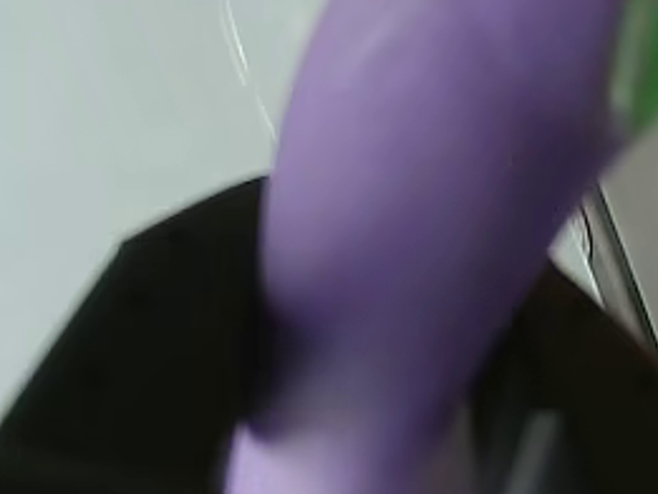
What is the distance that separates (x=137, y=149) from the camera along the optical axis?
0.551m

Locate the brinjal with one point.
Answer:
(450, 162)

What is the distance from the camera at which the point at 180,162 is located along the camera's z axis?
558 mm

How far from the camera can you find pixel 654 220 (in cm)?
52.7

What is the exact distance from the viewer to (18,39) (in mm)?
526

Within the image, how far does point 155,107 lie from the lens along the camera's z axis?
21.66 inches

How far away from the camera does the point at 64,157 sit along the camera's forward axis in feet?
1.772
